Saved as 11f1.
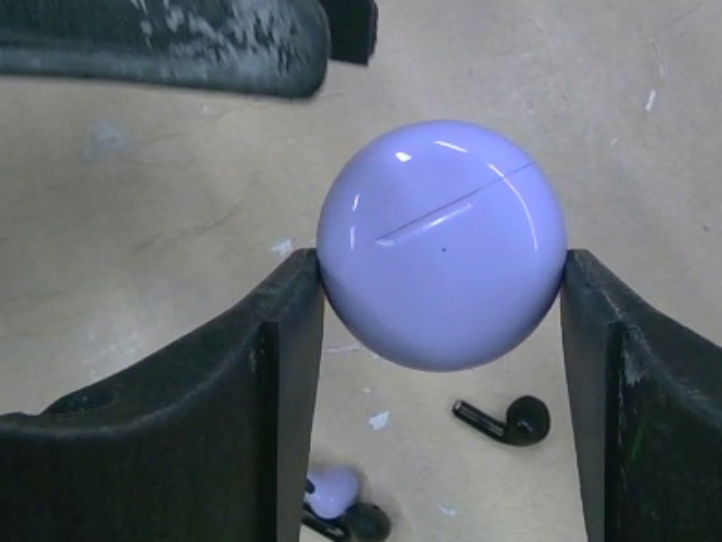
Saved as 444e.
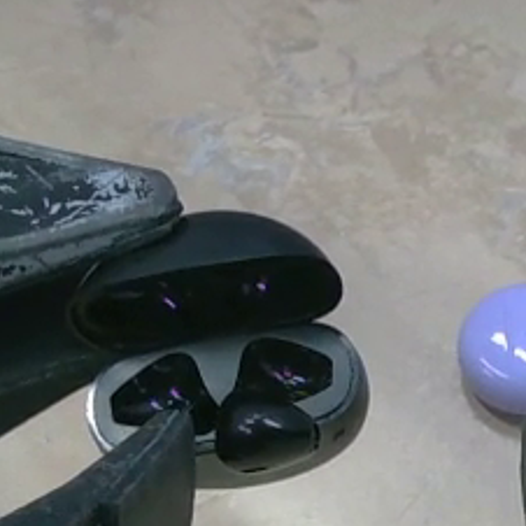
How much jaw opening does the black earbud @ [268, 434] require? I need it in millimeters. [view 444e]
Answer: 12 millimeters
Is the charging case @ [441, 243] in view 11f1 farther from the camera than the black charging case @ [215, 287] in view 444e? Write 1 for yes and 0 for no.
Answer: 0
